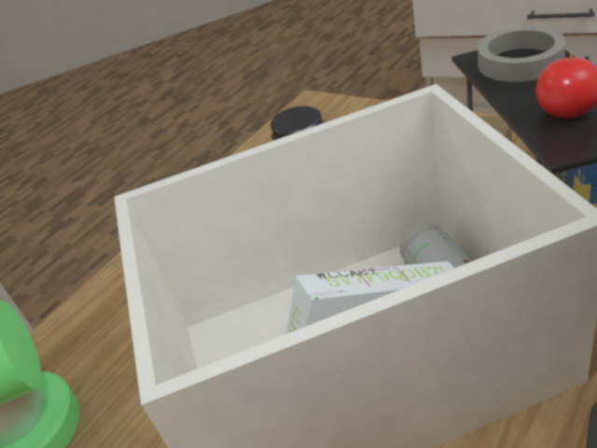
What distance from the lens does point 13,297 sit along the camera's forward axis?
76.04 inches

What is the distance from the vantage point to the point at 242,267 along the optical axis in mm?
784

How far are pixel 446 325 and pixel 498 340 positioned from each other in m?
0.068

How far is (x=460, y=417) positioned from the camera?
600 mm

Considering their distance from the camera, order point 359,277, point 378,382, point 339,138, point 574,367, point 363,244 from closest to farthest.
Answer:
point 378,382
point 359,277
point 574,367
point 339,138
point 363,244

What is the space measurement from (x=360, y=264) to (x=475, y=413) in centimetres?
28.3

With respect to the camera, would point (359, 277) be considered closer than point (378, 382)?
No

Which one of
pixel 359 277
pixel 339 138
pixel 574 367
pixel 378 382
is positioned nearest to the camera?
pixel 378 382

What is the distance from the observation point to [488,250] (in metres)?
0.729

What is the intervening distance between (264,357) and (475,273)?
0.179 metres

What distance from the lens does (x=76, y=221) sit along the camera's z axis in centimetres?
219.4

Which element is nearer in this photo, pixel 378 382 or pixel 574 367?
pixel 378 382

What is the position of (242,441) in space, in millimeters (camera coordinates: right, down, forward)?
(-48, 184, 516)

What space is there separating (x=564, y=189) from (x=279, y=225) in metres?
0.344

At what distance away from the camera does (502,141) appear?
61.7 centimetres

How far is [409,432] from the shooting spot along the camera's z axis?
586 mm

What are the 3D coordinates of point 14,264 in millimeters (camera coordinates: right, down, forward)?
(-961, 137, 2068)

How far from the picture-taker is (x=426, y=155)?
30.51 inches

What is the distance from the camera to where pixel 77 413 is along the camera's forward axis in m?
0.733

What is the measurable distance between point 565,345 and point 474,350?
0.108 m

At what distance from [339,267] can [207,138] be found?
5.691ft

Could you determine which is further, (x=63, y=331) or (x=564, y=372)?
(x=63, y=331)

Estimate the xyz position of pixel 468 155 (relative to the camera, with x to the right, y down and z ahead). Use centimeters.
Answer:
(19.2, -7.7, 68.8)
